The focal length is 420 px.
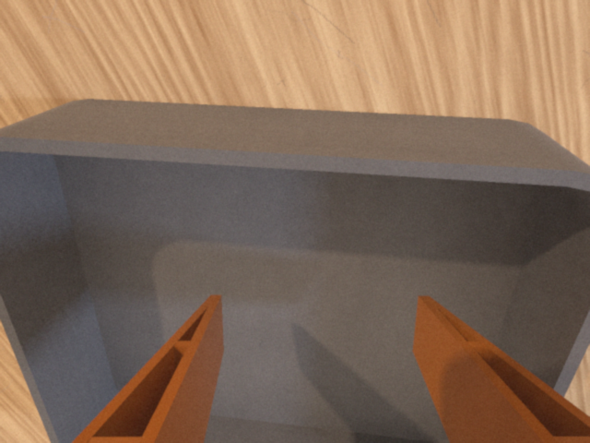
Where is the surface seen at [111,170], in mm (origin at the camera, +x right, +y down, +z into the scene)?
(-53, -15, 121)

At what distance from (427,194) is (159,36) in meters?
0.08

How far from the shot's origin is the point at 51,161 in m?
0.12

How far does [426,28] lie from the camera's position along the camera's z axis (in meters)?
0.10

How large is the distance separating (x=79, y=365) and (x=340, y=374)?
89mm

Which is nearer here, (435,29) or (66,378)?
(435,29)

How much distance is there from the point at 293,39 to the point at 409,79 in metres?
0.03

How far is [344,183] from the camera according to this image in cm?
11.5

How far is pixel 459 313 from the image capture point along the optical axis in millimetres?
130

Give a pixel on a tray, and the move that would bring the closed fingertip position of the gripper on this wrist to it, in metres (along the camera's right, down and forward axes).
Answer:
(285, 257), offset (-0.009, -0.016, 0.017)

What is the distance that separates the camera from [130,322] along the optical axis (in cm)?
14.9

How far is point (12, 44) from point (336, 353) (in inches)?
5.19

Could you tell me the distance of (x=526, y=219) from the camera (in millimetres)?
113

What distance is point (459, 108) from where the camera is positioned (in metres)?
0.10

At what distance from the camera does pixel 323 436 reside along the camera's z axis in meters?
0.16

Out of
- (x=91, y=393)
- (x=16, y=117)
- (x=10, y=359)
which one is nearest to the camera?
(x=16, y=117)

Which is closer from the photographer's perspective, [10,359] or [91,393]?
[91,393]

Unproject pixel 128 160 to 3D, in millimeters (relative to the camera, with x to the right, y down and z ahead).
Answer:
(-47, -17, 119)
